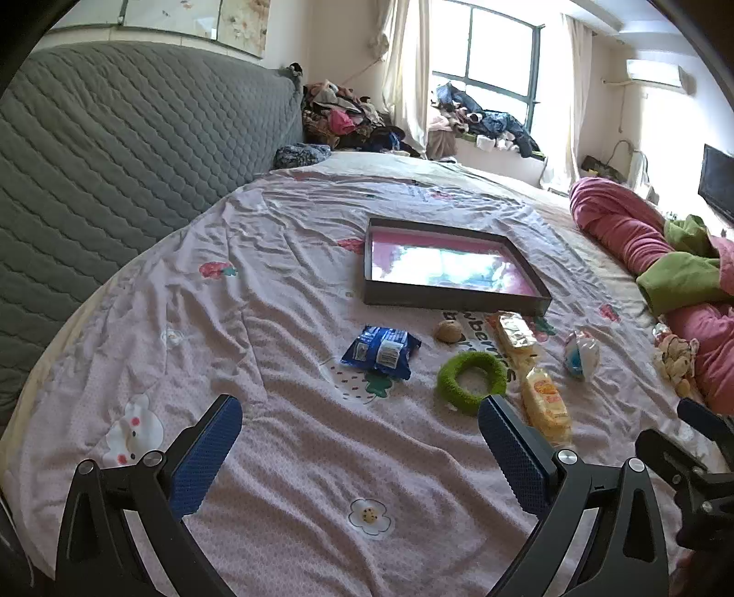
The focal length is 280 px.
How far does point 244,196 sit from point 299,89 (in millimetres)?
1206

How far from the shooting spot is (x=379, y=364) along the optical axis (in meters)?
0.278

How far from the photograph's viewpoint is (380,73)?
6.054 ft

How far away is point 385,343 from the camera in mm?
289

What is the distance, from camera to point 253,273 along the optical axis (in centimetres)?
40.5

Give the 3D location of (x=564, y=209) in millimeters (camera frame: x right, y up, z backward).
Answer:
(983, 512, -1052)

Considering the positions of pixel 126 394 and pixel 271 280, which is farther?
pixel 271 280

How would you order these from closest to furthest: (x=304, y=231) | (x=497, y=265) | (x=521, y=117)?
(x=497, y=265) < (x=304, y=231) < (x=521, y=117)

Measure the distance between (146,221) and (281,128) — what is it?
3.138 ft

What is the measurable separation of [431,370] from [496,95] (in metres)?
3.703

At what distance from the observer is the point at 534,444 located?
2.82 inches

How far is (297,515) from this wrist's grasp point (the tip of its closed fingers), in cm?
12.2

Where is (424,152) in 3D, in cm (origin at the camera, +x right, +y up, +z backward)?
(52.4, 138.0, -209.2)

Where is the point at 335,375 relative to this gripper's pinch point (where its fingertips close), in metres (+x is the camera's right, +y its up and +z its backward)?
(-0.026, -0.026, -0.146)

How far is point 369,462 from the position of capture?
202 millimetres

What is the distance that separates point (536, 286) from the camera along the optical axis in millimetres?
424

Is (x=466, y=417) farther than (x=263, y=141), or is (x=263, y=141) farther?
(x=263, y=141)

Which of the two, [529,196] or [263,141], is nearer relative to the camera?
[263,141]

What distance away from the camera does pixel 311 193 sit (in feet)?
2.349

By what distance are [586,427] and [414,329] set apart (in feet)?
0.804

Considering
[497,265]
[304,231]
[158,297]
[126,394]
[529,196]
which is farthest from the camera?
[529,196]

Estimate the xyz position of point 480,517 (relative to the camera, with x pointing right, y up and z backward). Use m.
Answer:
(0.090, -0.154, -0.161)

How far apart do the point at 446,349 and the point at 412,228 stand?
0.312m

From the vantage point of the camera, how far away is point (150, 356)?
0.254 m

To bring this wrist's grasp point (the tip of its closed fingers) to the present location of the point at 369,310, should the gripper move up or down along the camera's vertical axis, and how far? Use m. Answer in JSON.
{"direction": "up", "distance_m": 0.040}

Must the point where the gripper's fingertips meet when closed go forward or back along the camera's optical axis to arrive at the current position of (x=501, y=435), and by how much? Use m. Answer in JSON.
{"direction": "back", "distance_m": 0.043}

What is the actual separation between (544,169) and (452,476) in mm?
3341
